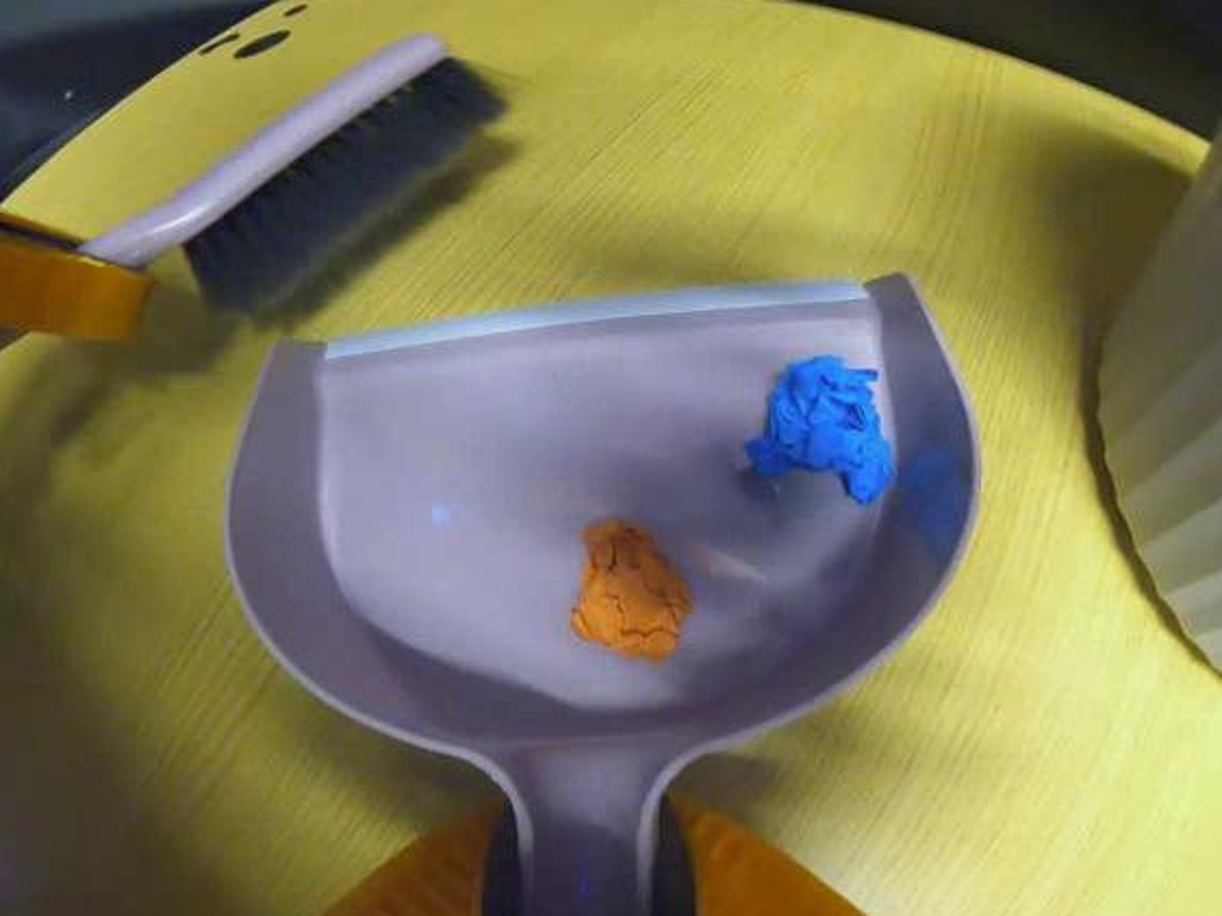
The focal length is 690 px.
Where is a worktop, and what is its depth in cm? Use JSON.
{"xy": [1049, 799], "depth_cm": 13.7}
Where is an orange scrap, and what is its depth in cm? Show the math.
Position in the image: (632, 591)
Edge pixels: (580, 580), (691, 601)
Size in the image = √((691 − 580)² + (601 − 580)²) = 113 px
Actual size ≈ 2.8 cm
Distance = focal length × actual size ÷ size in the image = 690 × 2.8 ÷ 113 = 17.1 cm
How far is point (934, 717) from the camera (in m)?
0.155
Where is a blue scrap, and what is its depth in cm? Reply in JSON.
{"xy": [823, 424], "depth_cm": 17.1}
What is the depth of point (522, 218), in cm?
25.5
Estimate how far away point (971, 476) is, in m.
0.134
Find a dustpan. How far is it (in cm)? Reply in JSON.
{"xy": [482, 472], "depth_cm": 18.7}
